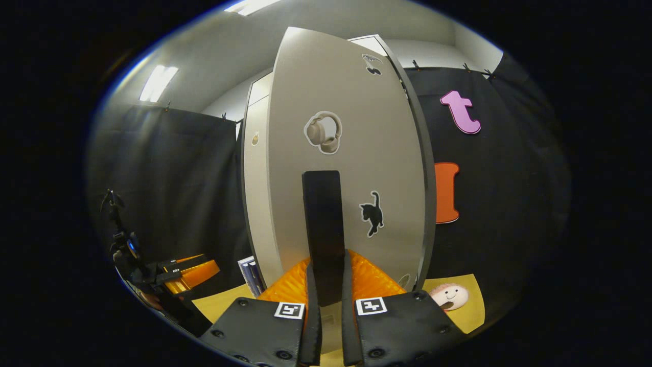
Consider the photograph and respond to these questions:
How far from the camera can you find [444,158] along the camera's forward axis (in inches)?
23.48

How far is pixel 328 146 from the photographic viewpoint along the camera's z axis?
150 mm

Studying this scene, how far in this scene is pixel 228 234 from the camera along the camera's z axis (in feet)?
3.025

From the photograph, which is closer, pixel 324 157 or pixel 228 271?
pixel 324 157

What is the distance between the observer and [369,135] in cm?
16.9

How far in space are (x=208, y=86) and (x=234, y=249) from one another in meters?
2.199

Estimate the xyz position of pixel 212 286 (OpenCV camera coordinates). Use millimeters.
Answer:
(-794, 803, 703)

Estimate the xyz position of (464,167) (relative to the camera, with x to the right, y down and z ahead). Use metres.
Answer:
(0.632, -0.086, 0.549)

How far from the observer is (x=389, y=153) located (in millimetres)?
177

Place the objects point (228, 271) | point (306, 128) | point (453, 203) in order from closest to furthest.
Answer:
point (306, 128)
point (453, 203)
point (228, 271)

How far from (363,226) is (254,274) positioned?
292 mm

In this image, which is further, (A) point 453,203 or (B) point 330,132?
(A) point 453,203

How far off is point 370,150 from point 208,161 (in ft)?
3.635

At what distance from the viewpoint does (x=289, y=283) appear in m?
0.087

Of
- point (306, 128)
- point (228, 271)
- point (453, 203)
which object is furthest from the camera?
point (228, 271)

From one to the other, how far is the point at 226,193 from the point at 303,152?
1071 millimetres

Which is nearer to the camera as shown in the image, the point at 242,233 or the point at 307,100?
the point at 307,100

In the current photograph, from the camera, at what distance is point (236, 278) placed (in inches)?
33.69

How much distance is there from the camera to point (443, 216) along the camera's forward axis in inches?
23.50

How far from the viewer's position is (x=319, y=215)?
0.396 feet

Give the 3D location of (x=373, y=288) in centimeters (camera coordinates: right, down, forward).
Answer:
(2.9, 7.3, 7.8)

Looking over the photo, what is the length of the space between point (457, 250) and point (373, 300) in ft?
2.741

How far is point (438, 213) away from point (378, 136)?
66.7 centimetres
